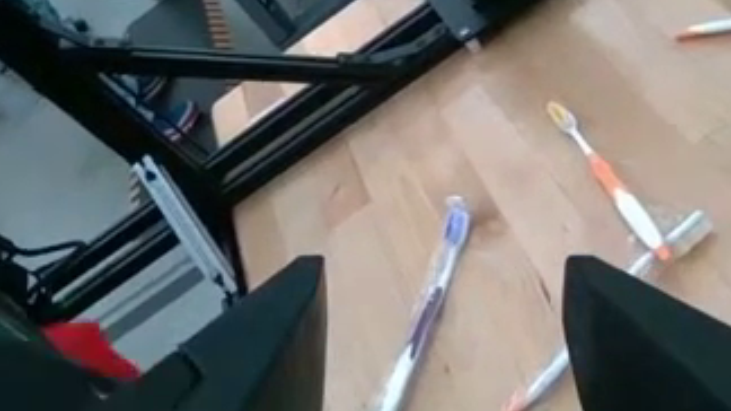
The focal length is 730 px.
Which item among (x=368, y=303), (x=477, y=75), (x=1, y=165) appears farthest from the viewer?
(x=1, y=165)

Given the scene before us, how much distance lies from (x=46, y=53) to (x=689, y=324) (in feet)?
2.038

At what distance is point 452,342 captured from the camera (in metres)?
0.535

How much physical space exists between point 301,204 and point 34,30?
276 mm

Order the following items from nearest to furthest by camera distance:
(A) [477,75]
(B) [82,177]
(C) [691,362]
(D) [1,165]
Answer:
(C) [691,362]
(A) [477,75]
(B) [82,177]
(D) [1,165]

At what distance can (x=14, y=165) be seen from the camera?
3196mm

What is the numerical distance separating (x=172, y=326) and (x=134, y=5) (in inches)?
90.24

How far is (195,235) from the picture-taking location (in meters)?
0.694

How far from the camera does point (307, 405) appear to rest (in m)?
0.092

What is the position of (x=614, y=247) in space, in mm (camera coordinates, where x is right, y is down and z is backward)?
(173, 28, -503)

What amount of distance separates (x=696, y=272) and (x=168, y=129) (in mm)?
538

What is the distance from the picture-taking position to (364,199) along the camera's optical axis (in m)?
0.665

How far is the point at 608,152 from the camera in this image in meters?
0.549

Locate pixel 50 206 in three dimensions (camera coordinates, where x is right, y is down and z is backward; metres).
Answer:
(-1.195, 0.001, -2.814)

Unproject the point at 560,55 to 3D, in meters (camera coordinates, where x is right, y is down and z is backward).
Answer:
(0.171, -0.132, -0.631)

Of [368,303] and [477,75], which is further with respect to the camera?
[477,75]

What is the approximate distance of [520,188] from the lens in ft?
1.887

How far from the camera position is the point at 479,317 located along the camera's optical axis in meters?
0.532

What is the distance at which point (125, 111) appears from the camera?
0.664m

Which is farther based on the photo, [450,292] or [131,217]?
[131,217]

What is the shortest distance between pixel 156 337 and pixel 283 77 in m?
0.275

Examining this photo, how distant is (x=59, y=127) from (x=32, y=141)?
0.546ft

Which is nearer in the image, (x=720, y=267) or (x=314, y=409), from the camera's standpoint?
(x=314, y=409)
